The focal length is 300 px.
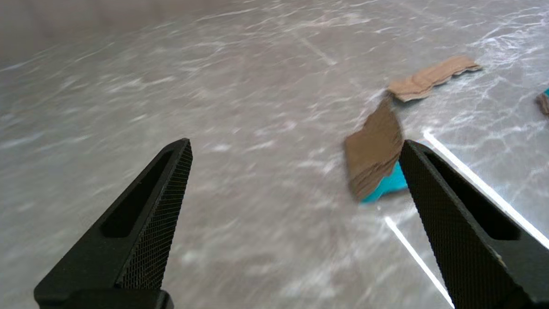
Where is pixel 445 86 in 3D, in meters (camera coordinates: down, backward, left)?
(-0.083, -0.371, -0.210)

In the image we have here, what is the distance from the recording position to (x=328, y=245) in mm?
243

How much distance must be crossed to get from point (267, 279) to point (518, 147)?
0.896ft

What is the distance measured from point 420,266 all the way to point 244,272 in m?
0.134

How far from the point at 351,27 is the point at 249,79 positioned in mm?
208

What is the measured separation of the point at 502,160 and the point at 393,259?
0.512 feet

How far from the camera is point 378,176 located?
260mm

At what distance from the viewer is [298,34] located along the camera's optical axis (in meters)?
0.499

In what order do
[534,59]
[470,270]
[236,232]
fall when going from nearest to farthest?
1. [470,270]
2. [236,232]
3. [534,59]

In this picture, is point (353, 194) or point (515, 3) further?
point (515, 3)

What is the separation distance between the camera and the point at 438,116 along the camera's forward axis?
1.098 feet

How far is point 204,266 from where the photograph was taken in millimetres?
240

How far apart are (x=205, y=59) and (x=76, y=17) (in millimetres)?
187

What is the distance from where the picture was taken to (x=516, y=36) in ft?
1.419

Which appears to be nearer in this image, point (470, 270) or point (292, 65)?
point (470, 270)

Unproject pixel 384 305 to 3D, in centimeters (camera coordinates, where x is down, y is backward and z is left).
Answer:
(10.6, -20.9, -7.7)

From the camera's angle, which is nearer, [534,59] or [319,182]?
[319,182]

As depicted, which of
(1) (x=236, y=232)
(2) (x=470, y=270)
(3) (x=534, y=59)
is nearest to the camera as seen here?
(2) (x=470, y=270)

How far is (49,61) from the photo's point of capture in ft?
1.466

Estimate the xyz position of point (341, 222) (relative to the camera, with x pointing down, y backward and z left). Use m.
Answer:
(0.058, -0.256, -0.057)

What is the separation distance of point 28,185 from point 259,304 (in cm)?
28.1

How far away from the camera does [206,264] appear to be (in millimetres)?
241

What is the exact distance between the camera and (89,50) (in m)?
0.463
